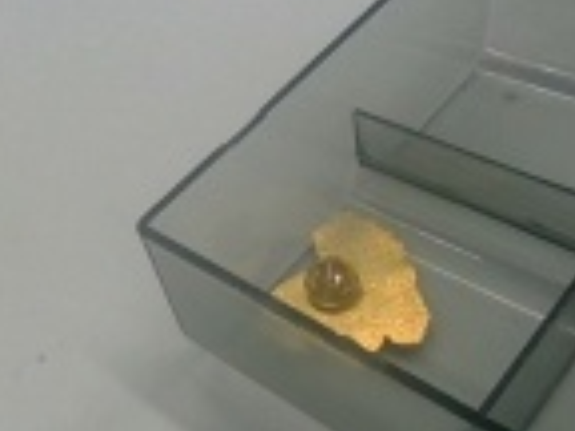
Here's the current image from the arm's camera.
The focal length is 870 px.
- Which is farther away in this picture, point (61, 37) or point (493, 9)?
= point (61, 37)
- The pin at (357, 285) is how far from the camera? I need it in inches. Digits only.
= 7.4
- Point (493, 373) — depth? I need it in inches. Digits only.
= 6.9
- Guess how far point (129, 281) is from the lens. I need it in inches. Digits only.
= 8.0
